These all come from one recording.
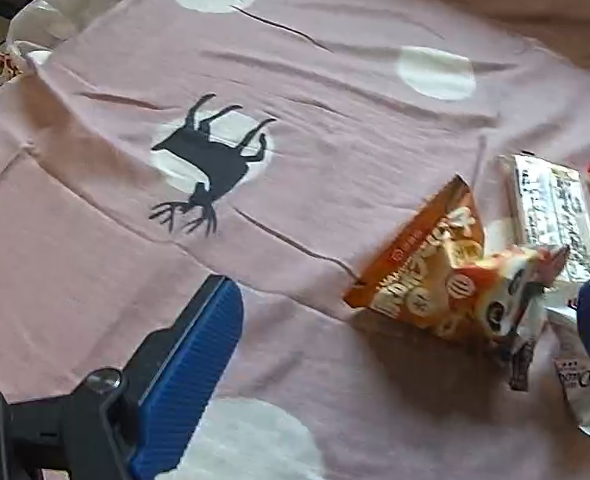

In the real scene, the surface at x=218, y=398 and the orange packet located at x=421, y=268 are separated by 0.106 meters, point to point.
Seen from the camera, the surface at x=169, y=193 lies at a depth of 0.249 meters.
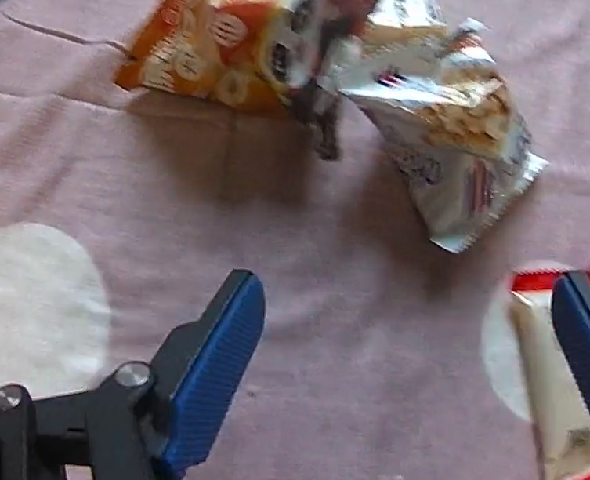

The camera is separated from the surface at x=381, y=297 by 0.167 meters.
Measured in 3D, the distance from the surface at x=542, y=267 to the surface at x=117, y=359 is 0.166 meters.
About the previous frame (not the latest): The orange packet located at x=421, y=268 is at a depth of 0.209 meters.
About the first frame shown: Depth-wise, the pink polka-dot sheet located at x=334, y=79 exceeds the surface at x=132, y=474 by 0.257 meters.
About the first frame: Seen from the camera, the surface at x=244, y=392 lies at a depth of 0.197 meters.
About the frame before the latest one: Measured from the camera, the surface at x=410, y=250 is 0.221 meters away.
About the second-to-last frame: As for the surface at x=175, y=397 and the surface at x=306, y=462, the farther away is the surface at x=306, y=462.
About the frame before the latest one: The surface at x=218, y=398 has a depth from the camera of 0.194 meters.
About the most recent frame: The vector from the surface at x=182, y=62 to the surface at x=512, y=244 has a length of 0.146 meters.
